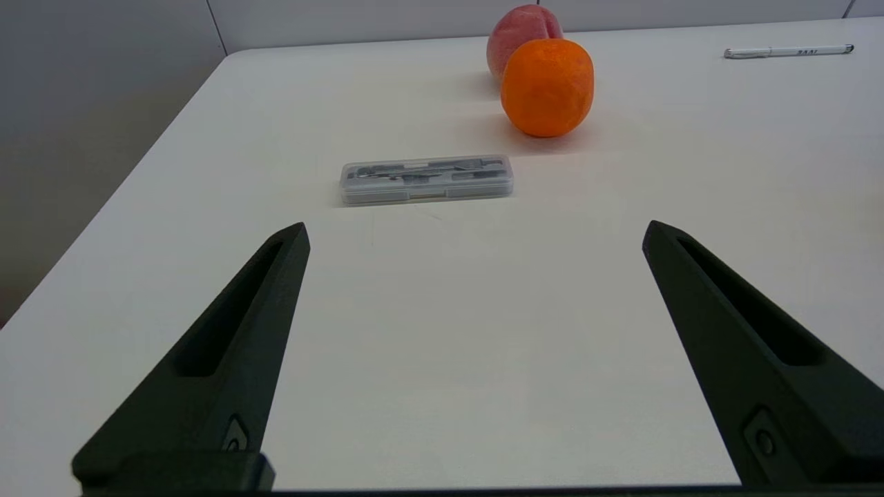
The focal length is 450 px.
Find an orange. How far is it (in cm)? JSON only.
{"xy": [548, 88], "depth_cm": 34.3}
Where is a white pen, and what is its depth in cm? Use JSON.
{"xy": [839, 49], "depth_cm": 49.7}
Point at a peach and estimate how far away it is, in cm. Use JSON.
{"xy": [529, 23], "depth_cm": 40.5}
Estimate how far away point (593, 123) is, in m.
0.401
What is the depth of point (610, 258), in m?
0.278
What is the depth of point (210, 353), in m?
0.081
